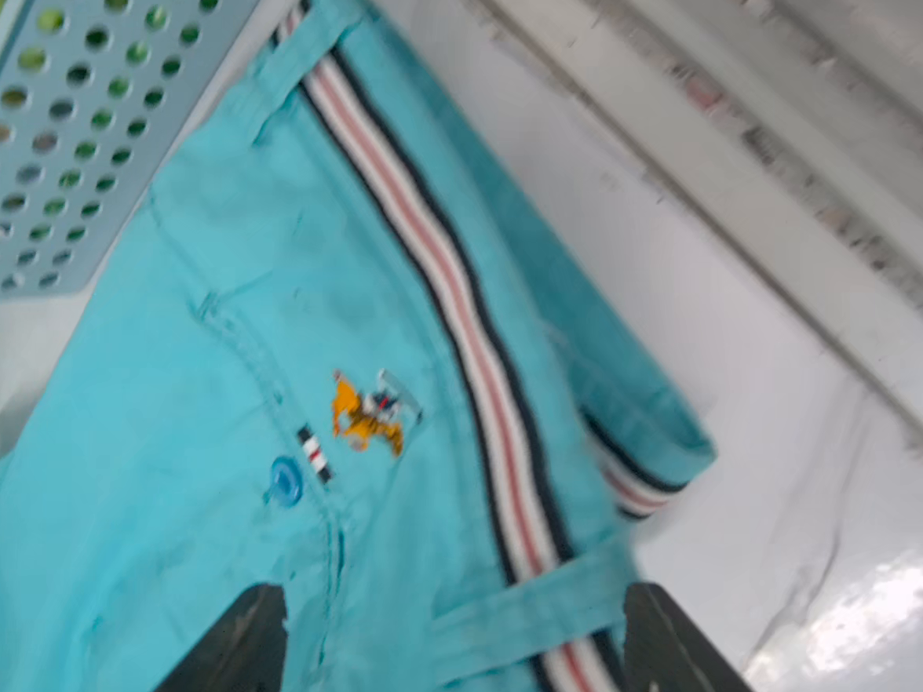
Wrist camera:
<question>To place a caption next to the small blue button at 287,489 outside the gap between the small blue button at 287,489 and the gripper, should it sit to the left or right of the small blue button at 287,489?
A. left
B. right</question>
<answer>A.</answer>
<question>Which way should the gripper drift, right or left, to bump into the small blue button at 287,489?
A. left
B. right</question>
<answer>A.</answer>
